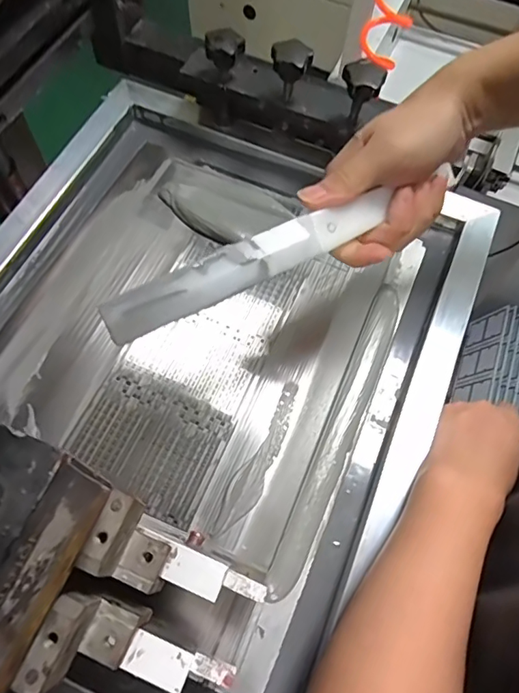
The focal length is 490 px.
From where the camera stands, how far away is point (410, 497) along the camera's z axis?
34.5 cm

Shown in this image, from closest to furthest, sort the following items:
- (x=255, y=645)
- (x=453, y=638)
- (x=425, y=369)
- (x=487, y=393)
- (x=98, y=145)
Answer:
(x=453, y=638), (x=255, y=645), (x=425, y=369), (x=98, y=145), (x=487, y=393)

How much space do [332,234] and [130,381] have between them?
0.684 ft

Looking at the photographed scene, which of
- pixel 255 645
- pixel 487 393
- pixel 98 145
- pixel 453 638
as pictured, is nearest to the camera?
pixel 453 638

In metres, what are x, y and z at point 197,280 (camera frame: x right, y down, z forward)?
(-0.035, -0.037, 0.278)

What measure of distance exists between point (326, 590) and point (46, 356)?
0.982ft

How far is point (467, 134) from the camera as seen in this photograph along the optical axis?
12.61 inches

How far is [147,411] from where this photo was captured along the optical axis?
39.8 centimetres

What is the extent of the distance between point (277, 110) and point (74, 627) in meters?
0.438

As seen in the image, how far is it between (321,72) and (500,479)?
150.7 centimetres

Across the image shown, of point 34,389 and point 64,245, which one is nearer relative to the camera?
point 34,389

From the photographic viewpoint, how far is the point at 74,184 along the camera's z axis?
48.7 centimetres

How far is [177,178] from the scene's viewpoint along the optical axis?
502 mm

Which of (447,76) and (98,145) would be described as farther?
(98,145)

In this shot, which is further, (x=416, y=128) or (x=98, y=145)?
(x=98, y=145)

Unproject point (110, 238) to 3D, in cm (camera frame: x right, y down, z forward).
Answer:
(-14.3, -10.5, 47.3)

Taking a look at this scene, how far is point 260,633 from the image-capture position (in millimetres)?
336

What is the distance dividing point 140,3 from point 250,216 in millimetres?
255

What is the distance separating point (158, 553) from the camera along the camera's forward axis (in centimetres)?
23.8

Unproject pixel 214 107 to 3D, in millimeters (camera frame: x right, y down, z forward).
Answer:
(-48, -255, 524)

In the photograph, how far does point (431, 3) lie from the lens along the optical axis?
102.0 cm

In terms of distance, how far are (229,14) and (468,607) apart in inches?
66.35

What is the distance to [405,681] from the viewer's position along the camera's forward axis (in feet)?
0.864
